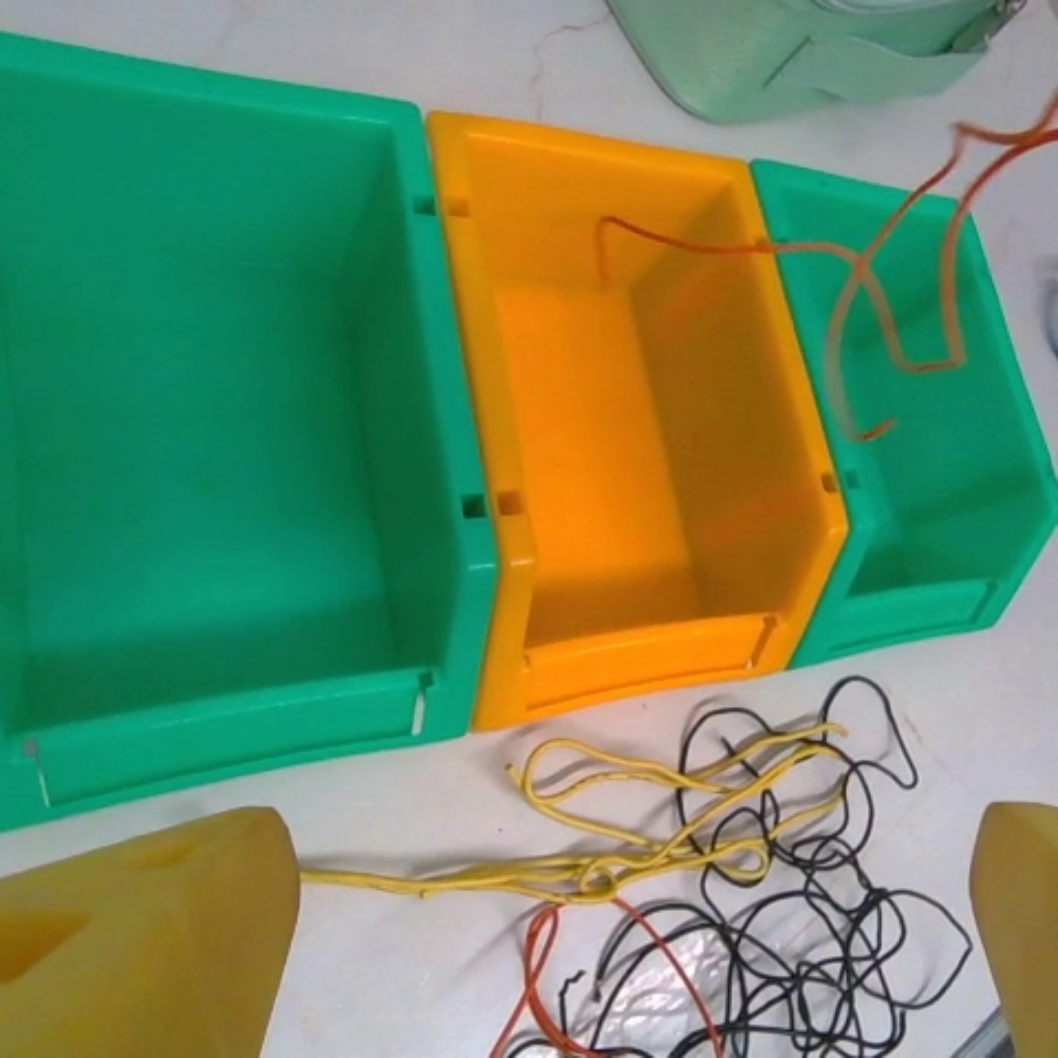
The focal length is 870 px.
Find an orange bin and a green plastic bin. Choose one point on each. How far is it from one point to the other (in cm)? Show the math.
Orange bin: pixel (668, 505), depth: about 34.5 cm
Green plastic bin: pixel (203, 534), depth: about 26.2 cm
Difference in the image plane: about 14.6 cm
Depth difference = 34.5 - 26.2 = 8.3 cm
Straight-line distance = sqrt(difference in the image plane^2 + depth difference^2) = sqrt(14.6^2 + 8.3^2) = 16.8 cm
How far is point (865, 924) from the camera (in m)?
0.34
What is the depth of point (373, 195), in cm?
26.1
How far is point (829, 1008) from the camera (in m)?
0.32
